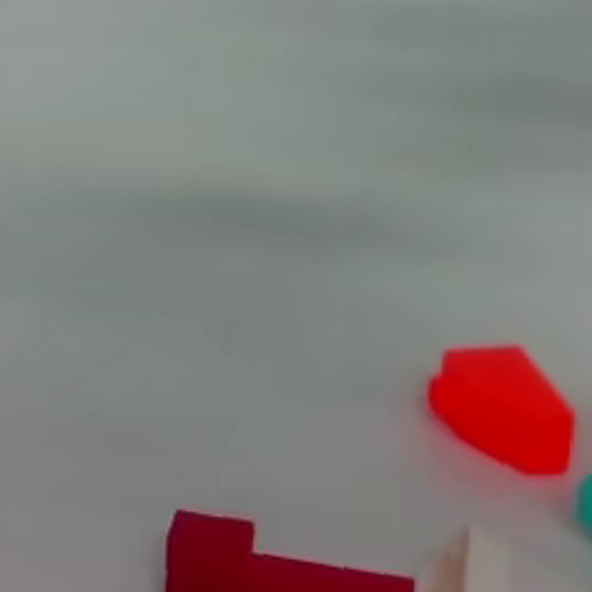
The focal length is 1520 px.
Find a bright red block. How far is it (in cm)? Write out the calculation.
Pixel: (497, 402)
Endpoints: (441, 366), (571, 438)
Size in pixels = √((571 - 441)² + (438 - 366)²) = 149 px
Physical size ≈ 3.4 cm
Distance from the camera = focal length × physical size / size in pixels = 1520 × 3.4 / 149 = 34.7 cm
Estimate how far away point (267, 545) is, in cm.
31.7
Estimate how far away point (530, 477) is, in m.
0.34
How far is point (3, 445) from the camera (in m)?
0.35
